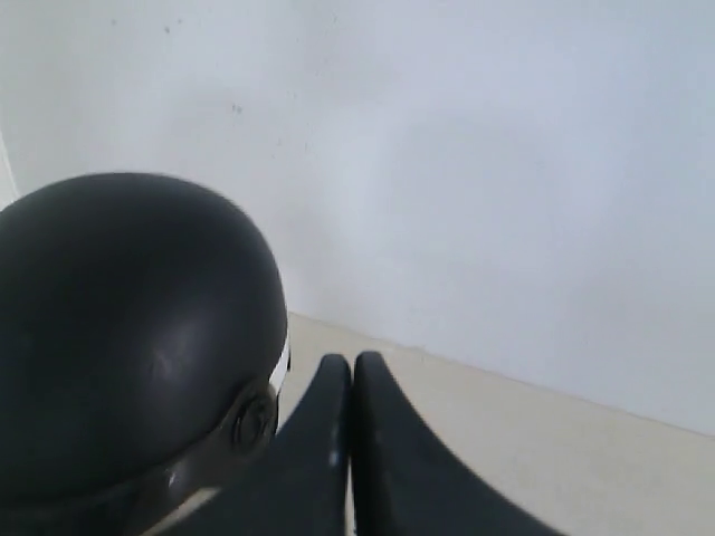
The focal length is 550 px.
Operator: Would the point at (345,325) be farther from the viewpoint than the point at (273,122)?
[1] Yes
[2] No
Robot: 1
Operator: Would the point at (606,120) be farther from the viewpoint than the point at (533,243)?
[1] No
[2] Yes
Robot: 1
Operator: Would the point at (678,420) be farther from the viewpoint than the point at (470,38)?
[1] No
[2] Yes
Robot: 2
